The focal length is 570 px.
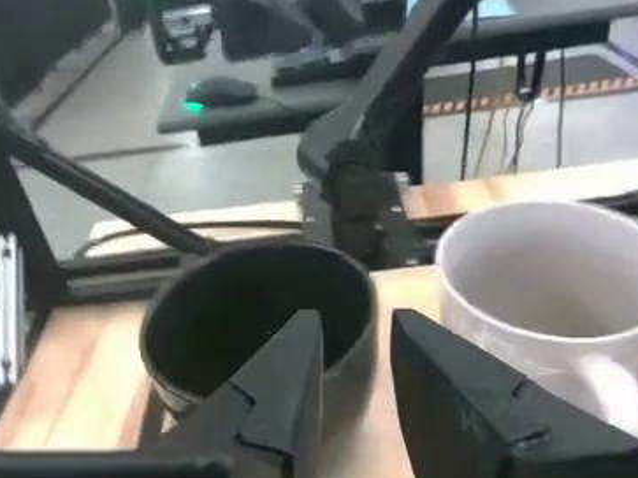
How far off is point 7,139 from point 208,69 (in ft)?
1.733

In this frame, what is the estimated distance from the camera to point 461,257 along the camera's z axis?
0.931ft

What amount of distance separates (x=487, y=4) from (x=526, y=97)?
45.5 centimetres

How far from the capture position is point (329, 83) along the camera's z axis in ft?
3.043

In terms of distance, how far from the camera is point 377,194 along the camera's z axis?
58.9cm

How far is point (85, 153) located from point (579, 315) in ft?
9.840

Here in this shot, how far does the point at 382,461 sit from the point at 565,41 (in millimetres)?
828

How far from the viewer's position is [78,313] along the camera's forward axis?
630 mm

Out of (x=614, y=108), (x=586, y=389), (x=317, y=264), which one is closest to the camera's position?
(x=586, y=389)

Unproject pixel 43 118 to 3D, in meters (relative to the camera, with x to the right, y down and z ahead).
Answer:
(-1.678, -0.731, 3.377)

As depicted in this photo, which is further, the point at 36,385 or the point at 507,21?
the point at 507,21

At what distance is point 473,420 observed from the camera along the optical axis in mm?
73

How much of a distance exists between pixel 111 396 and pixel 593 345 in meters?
0.445

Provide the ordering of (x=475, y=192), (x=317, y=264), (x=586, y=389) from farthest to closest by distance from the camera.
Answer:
(x=475, y=192) → (x=317, y=264) → (x=586, y=389)

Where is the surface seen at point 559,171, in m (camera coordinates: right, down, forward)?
(0.302, -0.085, 0.726)

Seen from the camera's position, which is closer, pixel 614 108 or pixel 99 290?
pixel 99 290

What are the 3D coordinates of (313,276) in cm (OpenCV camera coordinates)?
(-0.3, 1.9, 29.2)

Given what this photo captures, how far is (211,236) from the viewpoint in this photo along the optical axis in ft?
2.324

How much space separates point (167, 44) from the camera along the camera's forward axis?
36.2cm

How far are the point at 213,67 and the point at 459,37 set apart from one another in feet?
1.390

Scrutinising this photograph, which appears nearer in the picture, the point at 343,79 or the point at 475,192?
the point at 475,192

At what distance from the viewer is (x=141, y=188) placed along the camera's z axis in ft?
8.388

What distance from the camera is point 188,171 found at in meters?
2.639
